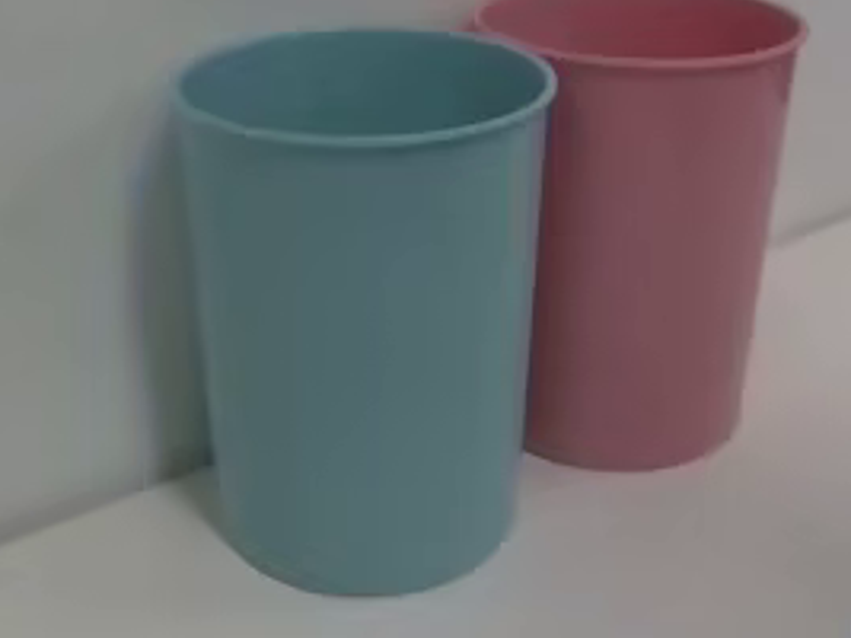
> Looking at this image, is the light blue bin at pixel (x=364, y=256) too wide for a gripper whose fingers open to 230 mm? Yes or no?
No.
> Seen from the wrist camera, is moving the light blue bin at pixel (x=364, y=256) toward the pink bin at pixel (x=667, y=135) a move to the right or to the left?
Right.
> Tell me whether the pink bin at pixel (x=667, y=135) needs to go down or up in the image to reach the light blue bin at pixel (x=364, y=256).
Down.
